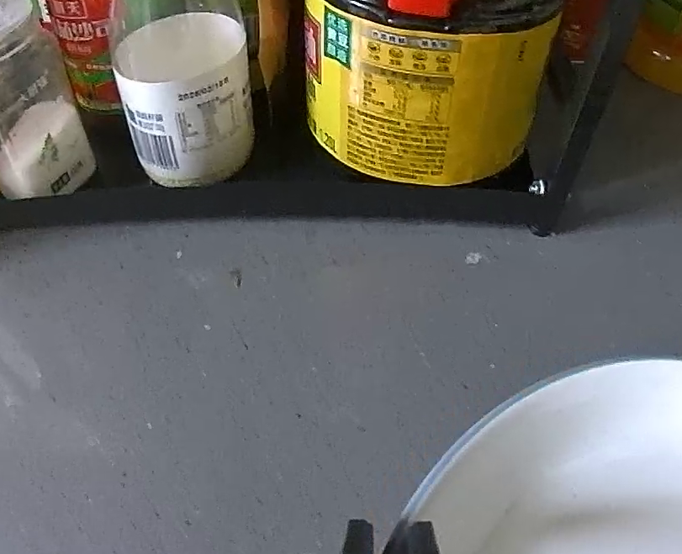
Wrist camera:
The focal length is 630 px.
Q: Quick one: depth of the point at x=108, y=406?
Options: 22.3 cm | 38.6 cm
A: 22.3 cm
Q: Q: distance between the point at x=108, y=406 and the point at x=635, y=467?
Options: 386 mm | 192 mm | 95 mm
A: 192 mm
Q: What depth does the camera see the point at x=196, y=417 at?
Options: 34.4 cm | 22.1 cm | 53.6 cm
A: 22.1 cm
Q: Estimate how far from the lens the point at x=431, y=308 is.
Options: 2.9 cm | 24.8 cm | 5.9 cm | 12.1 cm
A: 24.8 cm
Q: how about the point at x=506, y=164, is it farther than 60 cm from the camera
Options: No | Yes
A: No
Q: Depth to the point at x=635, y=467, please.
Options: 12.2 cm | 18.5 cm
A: 18.5 cm
